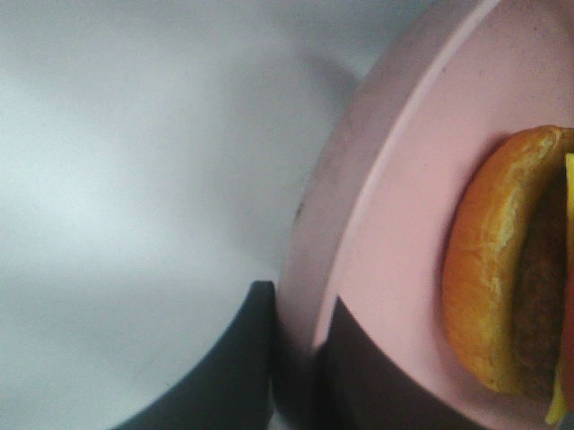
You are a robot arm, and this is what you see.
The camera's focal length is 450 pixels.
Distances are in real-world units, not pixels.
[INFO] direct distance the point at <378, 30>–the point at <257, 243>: 144 mm
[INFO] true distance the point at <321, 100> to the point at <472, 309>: 144 mm
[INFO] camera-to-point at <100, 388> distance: 217 mm
